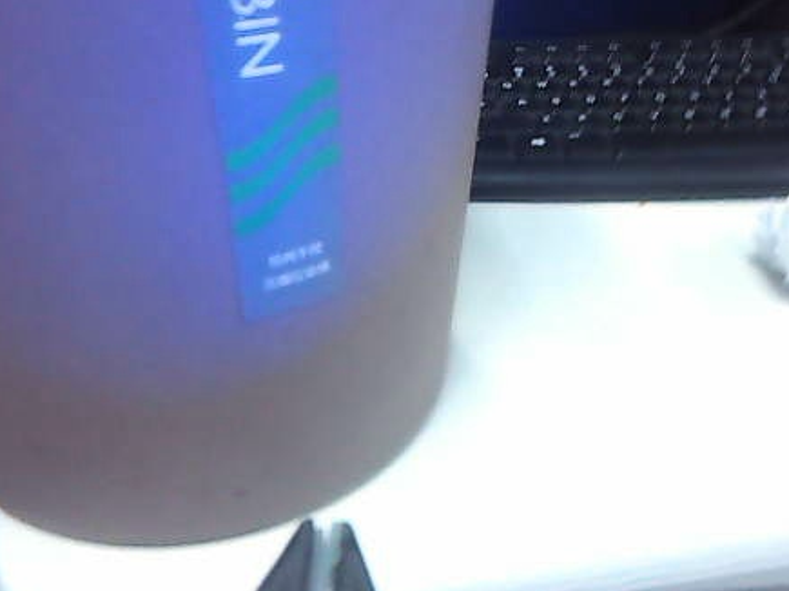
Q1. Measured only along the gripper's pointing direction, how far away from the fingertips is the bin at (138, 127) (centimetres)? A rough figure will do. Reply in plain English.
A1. About 8 centimeters.

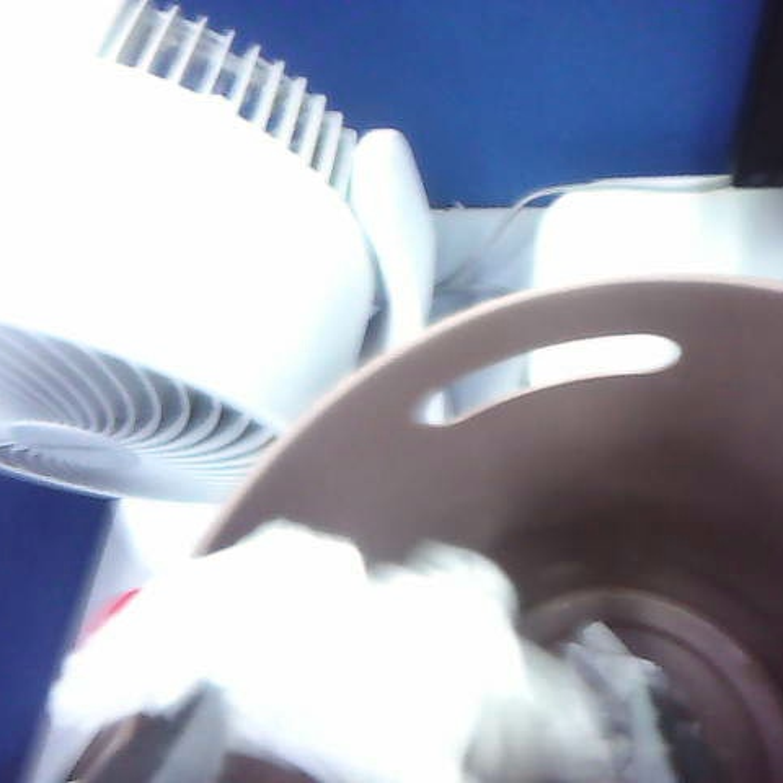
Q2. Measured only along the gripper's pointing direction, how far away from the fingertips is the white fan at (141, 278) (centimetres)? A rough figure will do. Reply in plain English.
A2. About 16 centimeters.

